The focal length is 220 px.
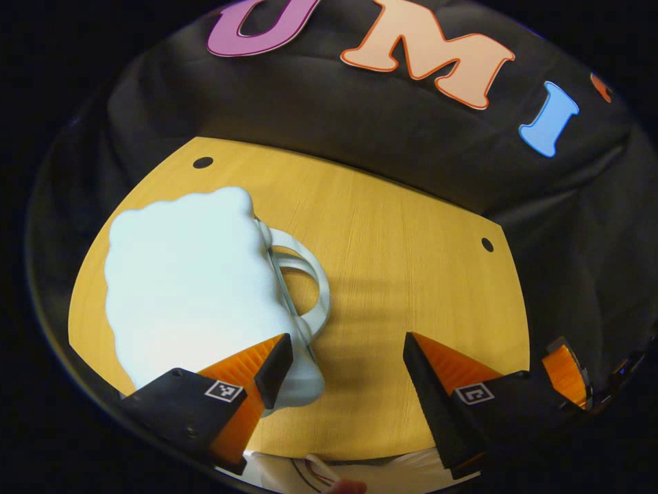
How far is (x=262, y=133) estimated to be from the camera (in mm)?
503

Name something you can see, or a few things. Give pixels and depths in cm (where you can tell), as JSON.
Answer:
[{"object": "table", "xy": [407, 260], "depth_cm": 42.4}, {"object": "suitcase", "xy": [188, 289]}]

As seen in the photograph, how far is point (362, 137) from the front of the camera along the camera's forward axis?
1.528 feet

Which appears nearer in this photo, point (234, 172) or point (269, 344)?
point (269, 344)

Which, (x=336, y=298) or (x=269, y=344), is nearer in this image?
(x=269, y=344)

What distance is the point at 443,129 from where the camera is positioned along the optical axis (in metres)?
0.381

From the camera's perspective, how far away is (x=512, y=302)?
1.358 ft

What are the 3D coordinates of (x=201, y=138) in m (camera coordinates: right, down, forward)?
(-0.418, -0.390, 0.534)

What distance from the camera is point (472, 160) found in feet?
1.390

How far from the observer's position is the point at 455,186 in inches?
20.35

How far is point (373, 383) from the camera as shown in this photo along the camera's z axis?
0.270 m

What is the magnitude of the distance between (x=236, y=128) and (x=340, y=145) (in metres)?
0.302

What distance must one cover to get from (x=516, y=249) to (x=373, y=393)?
0.787m

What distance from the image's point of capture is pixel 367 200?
1.658 feet

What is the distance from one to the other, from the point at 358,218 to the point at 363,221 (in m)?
0.012

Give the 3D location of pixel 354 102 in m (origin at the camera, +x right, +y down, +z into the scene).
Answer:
(0.044, -0.360, 0.382)

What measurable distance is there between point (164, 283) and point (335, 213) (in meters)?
0.365

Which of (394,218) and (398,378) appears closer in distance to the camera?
(398,378)
